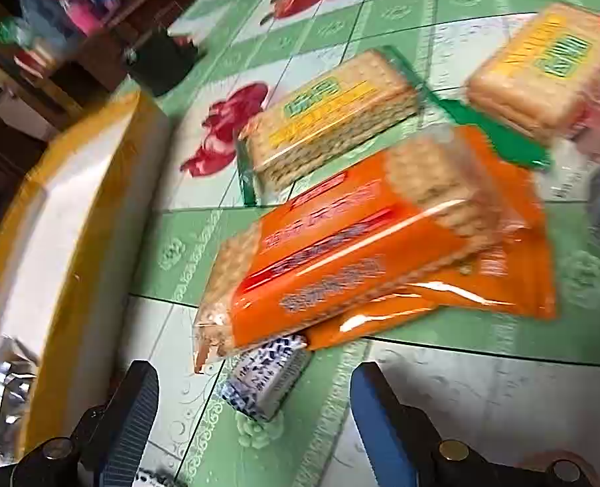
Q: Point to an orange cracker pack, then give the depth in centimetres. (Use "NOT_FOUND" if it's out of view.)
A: (365, 236), 11.5 centimetres
